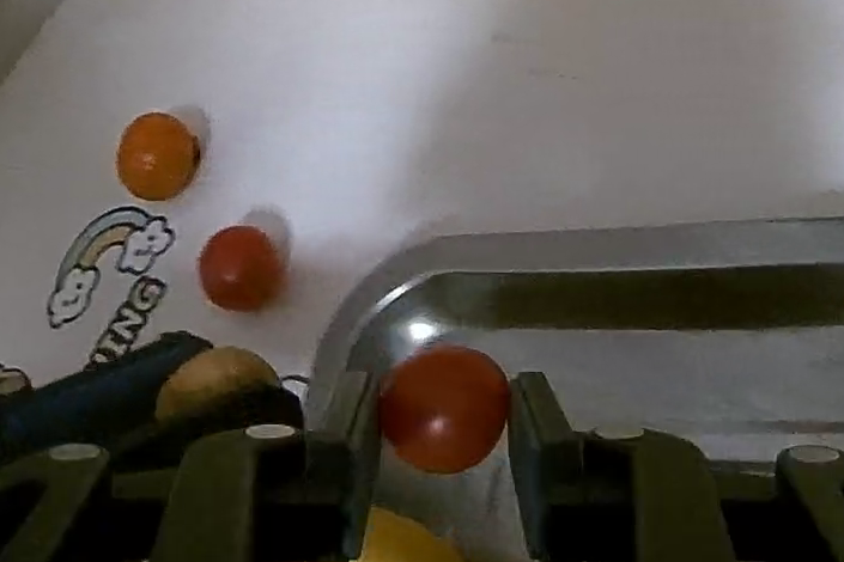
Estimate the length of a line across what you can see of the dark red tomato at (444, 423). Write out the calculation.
Actual size ≈ 2.0 cm
Endpoints: (444, 346), (444, 474)
Size in pixels = 474 - 346 = 128 px
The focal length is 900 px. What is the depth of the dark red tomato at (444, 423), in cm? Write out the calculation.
Distance = focal length · actual size / size in pixels = 900 · 2.0 / 128 = 14.1 cm
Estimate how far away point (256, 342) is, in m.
0.262
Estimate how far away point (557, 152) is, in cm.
25.7
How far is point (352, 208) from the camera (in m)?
0.274
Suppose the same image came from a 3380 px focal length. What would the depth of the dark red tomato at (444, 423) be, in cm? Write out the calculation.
Distance = focal length · actual size / size in pixels = 3380 · 2.0 / 128 = 52.8 cm
